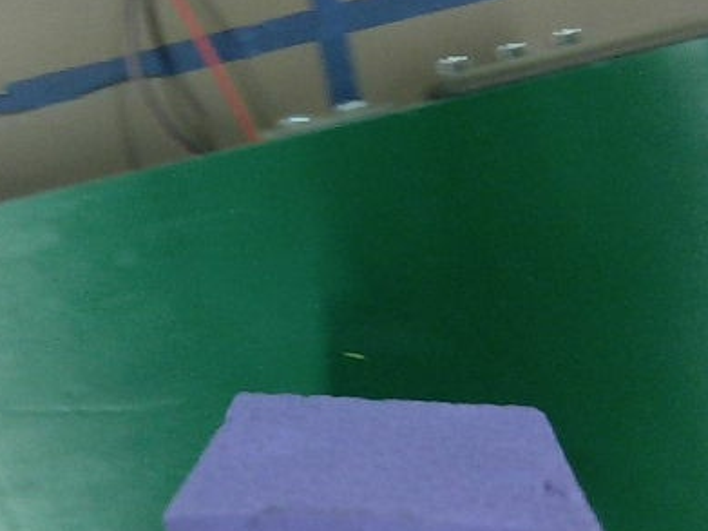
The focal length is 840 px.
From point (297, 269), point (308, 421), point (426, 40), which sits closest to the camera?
point (308, 421)

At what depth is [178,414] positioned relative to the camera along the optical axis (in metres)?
0.208

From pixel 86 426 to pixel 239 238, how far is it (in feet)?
0.202

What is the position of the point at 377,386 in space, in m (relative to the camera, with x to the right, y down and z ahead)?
(0.006, 0.030, 0.210)

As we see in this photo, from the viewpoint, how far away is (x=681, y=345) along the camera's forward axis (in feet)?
0.703

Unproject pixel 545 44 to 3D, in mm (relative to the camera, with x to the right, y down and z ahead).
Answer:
(61, -70, 271)

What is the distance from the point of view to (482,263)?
0.211m

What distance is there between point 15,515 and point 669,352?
0.558 feet

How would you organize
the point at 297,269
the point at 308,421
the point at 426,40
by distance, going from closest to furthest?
the point at 308,421 < the point at 297,269 < the point at 426,40

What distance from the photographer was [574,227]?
21.1cm

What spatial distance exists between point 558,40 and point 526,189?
8.3 centimetres

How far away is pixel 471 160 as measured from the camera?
8.23 inches

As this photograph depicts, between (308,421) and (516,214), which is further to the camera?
(516,214)

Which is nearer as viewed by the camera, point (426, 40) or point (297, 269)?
point (297, 269)

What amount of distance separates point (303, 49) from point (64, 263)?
0.109 meters

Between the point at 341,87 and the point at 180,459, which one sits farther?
the point at 341,87

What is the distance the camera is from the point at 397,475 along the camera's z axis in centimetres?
13.6

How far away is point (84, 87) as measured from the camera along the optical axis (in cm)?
26.6

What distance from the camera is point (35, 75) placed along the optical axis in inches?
10.46

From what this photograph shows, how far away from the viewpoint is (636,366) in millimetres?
214

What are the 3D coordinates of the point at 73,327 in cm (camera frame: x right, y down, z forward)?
(-7.0, 1.5, 20.6)

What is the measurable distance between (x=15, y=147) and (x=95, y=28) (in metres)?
0.046

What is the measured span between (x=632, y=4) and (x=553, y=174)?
3.70 inches
